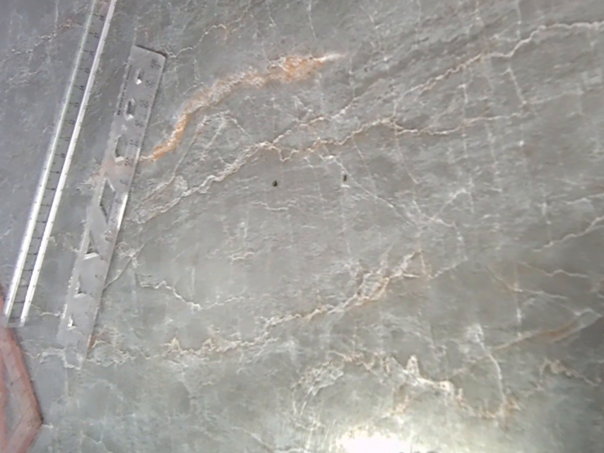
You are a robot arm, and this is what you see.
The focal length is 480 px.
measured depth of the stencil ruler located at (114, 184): 282 mm
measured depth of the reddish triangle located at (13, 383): 333 mm
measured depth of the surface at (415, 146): 162 mm
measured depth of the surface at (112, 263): 278 mm
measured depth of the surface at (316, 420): 181 mm
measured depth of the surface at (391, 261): 164 mm
